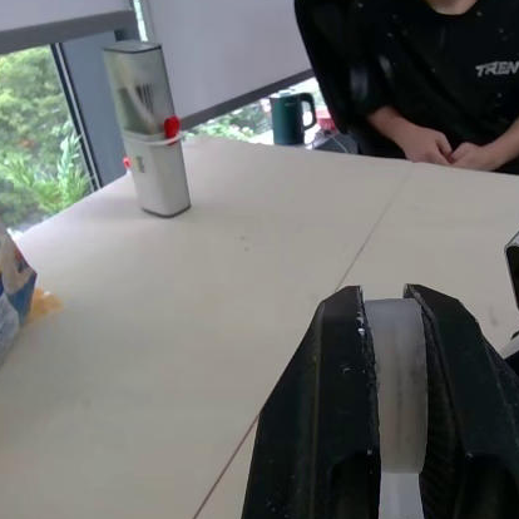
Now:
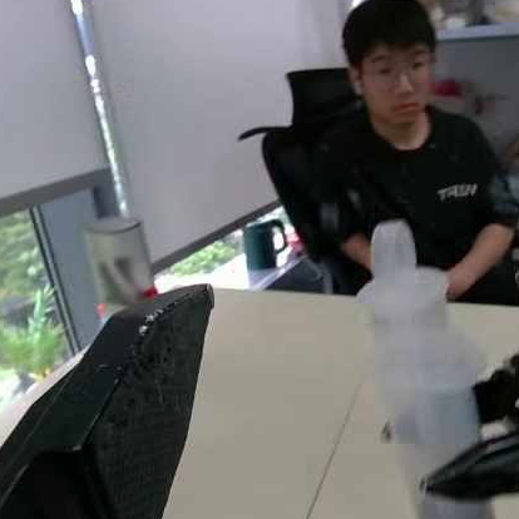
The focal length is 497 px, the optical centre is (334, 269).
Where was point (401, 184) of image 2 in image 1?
[439, 53]
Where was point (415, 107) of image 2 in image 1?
out of view
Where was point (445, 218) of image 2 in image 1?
[481, 94]
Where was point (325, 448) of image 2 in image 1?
[331, 280]
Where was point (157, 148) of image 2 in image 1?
out of view
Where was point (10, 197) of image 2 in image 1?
[32, 28]
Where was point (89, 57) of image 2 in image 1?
out of view
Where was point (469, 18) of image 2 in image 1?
out of view
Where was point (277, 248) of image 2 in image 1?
[306, 125]
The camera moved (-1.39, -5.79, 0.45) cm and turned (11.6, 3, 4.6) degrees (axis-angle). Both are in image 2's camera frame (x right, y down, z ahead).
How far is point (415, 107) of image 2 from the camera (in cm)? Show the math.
In image 1: out of view, so can't triangulate
Estimated depth ≈ 95.2 cm
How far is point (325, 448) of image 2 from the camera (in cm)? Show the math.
In image 1: (331, 280)
Lens distortion: small
Corrected for the turn = (331, 280) rotated by (-11.6, -3, -4.6) degrees = (310, 384)
Shift in y = 384 − 448 = -64 px
Pixels from centre = 384 − 269 = 115 px
Depth = (focal length × move down − pixels from centre × move ahead) / shift = (497 × (-5.79) − 115 × 0.45) / (-64) = (-2877.63 − 51.75) / (-64) = -2929.38 / (-64) = 45.8 cm
